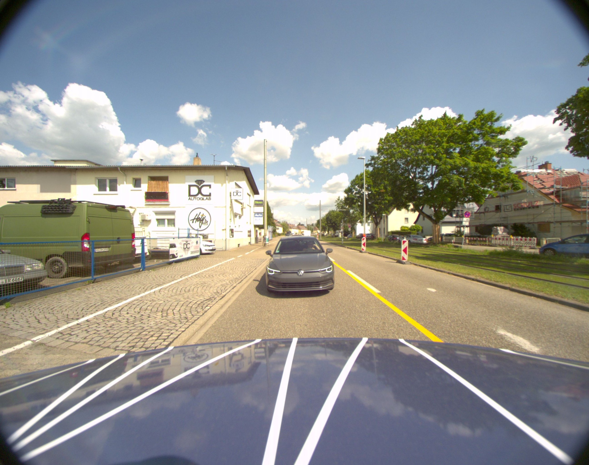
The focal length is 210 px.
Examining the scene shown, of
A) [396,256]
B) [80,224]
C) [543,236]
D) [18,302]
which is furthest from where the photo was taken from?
[543,236]

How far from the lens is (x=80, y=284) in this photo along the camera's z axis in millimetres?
6568

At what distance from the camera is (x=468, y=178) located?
2155cm

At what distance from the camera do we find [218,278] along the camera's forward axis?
25.0 ft

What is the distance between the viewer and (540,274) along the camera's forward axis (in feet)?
26.8

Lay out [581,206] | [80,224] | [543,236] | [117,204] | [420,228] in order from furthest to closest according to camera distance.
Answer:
[420,228], [543,236], [581,206], [117,204], [80,224]

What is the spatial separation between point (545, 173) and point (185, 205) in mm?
44395

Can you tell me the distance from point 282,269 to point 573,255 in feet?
55.7

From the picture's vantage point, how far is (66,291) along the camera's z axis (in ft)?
18.7

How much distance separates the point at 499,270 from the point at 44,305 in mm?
15490

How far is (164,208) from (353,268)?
16.8m

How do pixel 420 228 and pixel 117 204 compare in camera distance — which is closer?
pixel 117 204

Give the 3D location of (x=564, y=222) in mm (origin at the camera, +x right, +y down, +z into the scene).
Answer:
(28317, -1300, 21757)

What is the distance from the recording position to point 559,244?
12.1 m

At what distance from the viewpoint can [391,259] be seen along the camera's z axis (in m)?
12.4

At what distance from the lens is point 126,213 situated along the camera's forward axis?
8.39m

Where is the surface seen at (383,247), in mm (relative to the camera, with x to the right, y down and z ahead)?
(10237, 1438, 24177)

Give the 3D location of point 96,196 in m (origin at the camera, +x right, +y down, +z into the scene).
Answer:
(-17.22, -3.29, 17.90)

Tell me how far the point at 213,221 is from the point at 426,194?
23.8 metres

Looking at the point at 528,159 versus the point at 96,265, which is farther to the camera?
the point at 528,159

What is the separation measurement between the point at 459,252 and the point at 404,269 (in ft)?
37.5

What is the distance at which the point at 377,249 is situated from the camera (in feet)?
68.9

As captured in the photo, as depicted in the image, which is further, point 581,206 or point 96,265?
point 581,206
